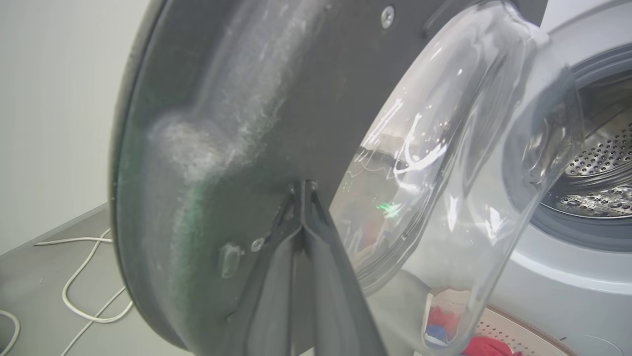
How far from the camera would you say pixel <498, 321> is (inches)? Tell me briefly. 18.7 inches or so.
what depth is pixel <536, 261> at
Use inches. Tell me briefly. 18.2 inches or so.
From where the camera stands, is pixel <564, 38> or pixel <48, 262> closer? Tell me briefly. That's pixel <564, 38>.
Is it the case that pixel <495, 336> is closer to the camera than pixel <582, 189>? no
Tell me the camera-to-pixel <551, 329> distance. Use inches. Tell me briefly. Its depth is about 19.1 inches.
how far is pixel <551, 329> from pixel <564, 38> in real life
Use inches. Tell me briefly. 22.8 inches or so.
